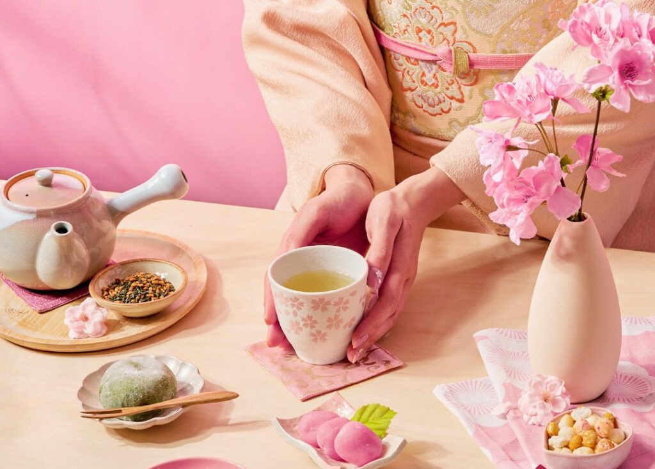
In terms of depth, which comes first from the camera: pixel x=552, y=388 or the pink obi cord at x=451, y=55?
Pixel x=552, y=388
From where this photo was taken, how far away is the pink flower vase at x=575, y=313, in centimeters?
91.9 centimeters
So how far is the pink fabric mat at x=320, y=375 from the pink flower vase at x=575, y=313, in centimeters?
23.3 centimeters
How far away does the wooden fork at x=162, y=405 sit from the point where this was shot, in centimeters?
94.7 centimeters
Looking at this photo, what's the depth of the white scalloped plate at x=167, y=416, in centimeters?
94.6 centimeters
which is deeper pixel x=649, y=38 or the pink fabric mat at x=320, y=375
The pink fabric mat at x=320, y=375
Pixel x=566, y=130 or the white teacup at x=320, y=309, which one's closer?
The white teacup at x=320, y=309
